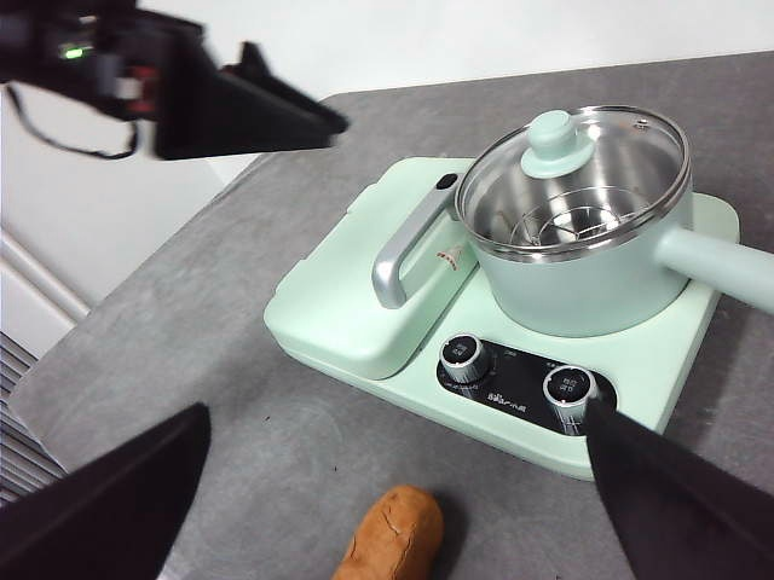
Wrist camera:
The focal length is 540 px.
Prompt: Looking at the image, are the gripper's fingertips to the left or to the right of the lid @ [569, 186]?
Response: left

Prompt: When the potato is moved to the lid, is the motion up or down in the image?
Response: up

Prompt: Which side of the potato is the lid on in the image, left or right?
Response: right

